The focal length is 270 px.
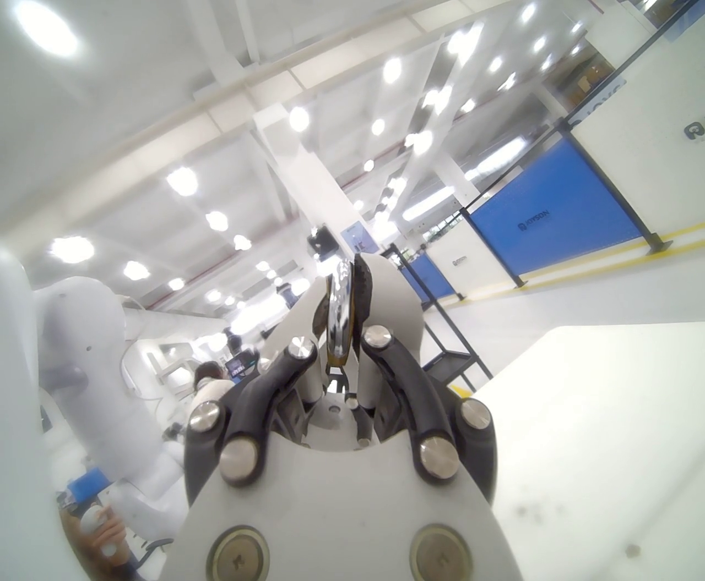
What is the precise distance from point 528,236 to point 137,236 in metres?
5.979

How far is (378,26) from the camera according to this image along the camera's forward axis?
3920 millimetres

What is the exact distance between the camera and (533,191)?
2335 mm

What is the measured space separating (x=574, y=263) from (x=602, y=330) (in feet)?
8.237

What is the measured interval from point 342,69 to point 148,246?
4.646m

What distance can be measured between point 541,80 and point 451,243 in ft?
18.216

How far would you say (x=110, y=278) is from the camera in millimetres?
5045

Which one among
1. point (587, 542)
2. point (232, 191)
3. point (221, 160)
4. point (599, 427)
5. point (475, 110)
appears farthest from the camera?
point (475, 110)

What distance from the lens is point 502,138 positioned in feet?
22.954

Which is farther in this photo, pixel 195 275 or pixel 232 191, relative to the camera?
pixel 195 275

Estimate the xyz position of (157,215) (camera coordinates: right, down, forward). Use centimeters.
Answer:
(-334.0, -112.2, 455.3)

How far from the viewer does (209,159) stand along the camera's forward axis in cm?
426.6

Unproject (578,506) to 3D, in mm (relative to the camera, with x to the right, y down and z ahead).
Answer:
(255, 251, 264)

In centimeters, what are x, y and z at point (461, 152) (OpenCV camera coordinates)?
(305.9, -343.9, 702.0)

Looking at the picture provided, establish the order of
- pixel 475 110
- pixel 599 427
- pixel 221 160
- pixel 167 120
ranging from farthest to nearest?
1. pixel 475 110
2. pixel 221 160
3. pixel 167 120
4. pixel 599 427

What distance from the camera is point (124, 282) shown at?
17.499 ft

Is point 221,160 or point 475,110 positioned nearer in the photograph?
point 221,160

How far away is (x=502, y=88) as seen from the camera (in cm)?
588.8

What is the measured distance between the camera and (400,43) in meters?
3.915

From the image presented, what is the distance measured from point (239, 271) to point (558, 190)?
21.007ft

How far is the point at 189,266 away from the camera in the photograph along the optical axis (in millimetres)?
6046

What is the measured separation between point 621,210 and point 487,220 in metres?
1.260
